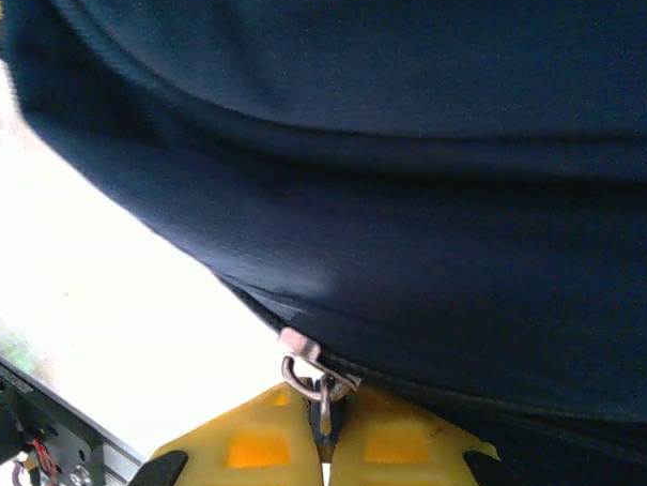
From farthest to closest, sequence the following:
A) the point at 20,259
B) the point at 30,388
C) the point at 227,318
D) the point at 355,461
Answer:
the point at 30,388, the point at 20,259, the point at 227,318, the point at 355,461

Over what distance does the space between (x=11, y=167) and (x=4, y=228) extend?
0.049m

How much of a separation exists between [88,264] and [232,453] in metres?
0.219

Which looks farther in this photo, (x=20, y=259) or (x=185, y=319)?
(x=20, y=259)

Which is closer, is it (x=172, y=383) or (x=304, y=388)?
(x=304, y=388)

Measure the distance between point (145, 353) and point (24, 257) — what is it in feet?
0.383

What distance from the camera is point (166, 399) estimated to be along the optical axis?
24.8 cm

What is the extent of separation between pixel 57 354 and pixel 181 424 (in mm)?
119

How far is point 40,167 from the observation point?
0.795 ft

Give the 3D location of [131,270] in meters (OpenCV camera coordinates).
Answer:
(-0.105, 0.015, 0.229)

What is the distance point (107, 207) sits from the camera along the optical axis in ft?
0.732

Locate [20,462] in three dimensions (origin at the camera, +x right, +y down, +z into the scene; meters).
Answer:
(-0.271, 0.197, 0.374)

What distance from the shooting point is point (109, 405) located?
281mm

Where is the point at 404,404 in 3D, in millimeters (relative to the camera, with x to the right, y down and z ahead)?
(15, 30, 78)

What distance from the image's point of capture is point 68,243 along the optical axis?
25.0 centimetres

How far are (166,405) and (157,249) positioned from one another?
0.100m

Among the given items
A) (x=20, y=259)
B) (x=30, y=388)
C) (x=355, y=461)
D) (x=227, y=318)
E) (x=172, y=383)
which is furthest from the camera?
(x=30, y=388)

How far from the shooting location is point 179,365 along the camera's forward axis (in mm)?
232

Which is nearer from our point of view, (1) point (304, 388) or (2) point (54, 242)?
(1) point (304, 388)

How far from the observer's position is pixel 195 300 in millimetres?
211

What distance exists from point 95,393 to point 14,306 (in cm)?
9.3

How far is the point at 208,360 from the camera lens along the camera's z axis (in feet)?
0.720

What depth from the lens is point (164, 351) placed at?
0.236 meters
